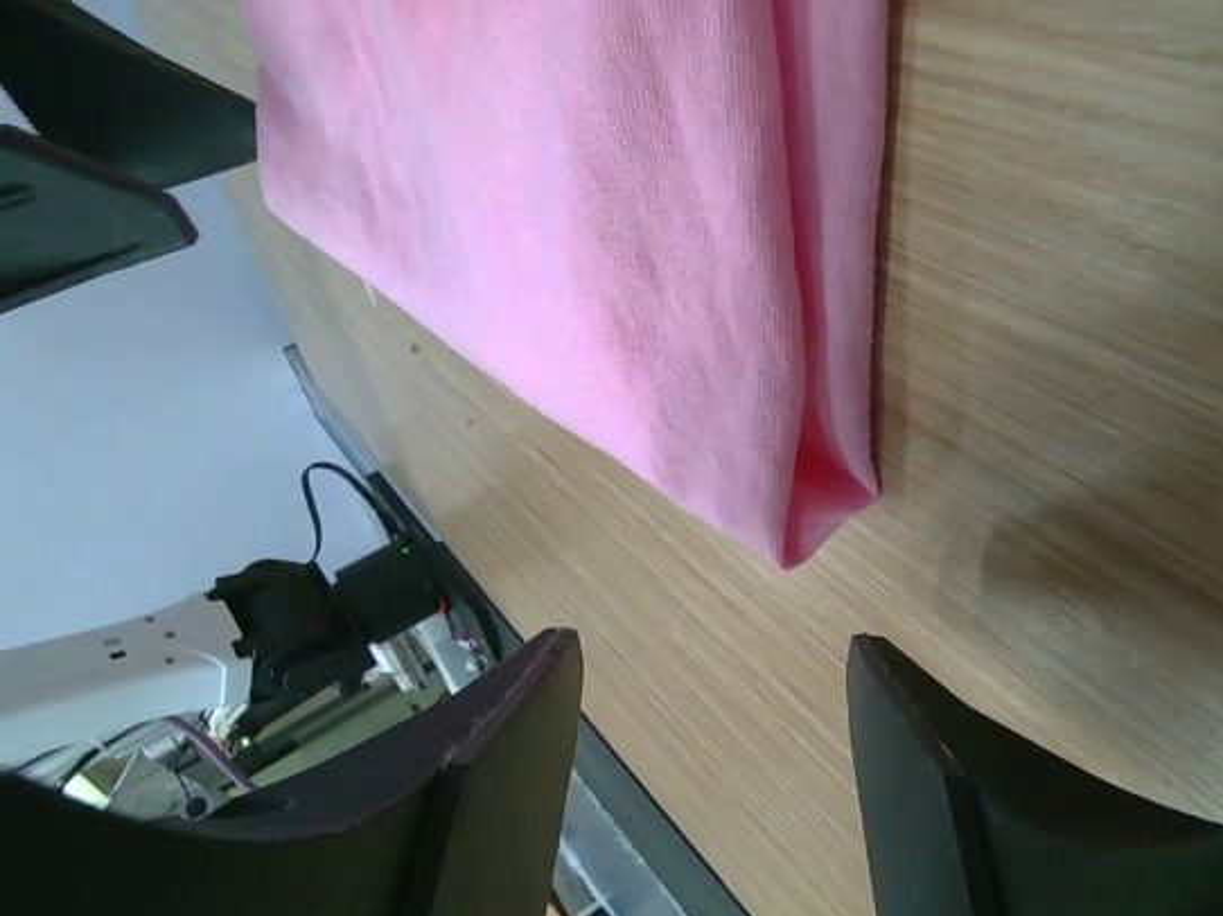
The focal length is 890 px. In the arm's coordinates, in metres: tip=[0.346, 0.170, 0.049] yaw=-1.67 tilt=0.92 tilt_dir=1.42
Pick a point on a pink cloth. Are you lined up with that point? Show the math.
Pink cloth: pixel (614, 192)
Where the gripper would land, going straight down: (872, 546)
Gap right in the image ≈ -0.045 m
Gap up in the image ≈ 0.058 m
Image right, in the arm's axes = (cos(yaw), sin(yaw)) = (cos(-1.67), sin(-1.67)) = (-0.099, -0.995)
Image up, in the arm's axes = (-sin(yaw), cos(yaw)) = (0.995, -0.099)
Move = gap right · image right + gap up · image up = -0.045 · (-0.099, -0.995) + 0.058 · (0.995, -0.099) = (0.062, 0.039) m
Target = tip + move = (0.346, 0.170) + (0.062, 0.039) = (0.408, 0.209) m
Distance to move = √(0.062² + 0.039²) = 0.073 m
Lined up (within 0.02 m)? 0.073 ≥ 0.02, so no
